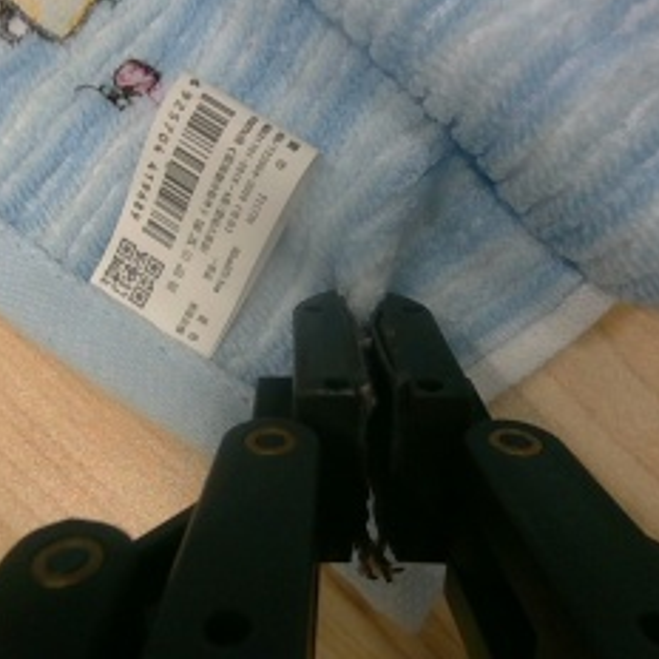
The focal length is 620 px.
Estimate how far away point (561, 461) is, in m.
0.070
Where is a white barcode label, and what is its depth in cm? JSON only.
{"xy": [205, 214], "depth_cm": 9.5}
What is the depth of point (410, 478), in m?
0.080
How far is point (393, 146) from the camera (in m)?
0.099
